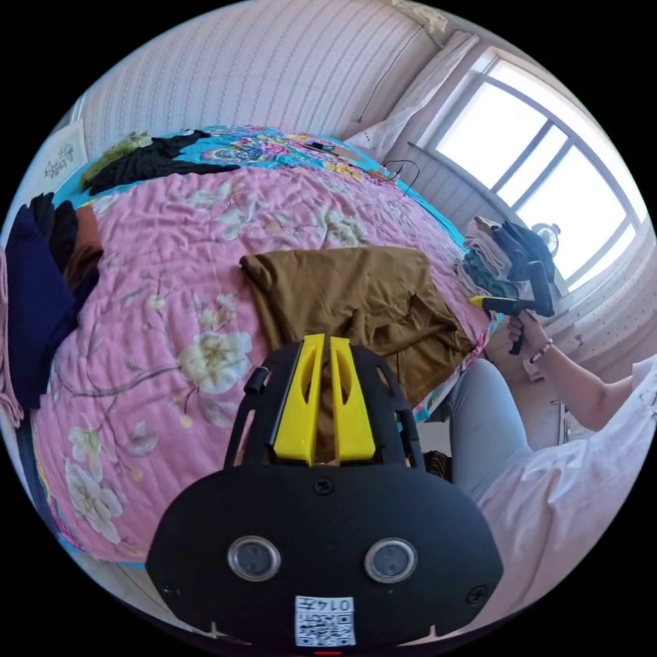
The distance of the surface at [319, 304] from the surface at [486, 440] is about 491 millimetres.
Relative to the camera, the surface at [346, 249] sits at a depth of 405 millimetres.
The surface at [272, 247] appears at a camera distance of 367 millimetres.
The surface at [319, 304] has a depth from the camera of 317 millimetres.
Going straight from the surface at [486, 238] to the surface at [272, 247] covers 844 millimetres.
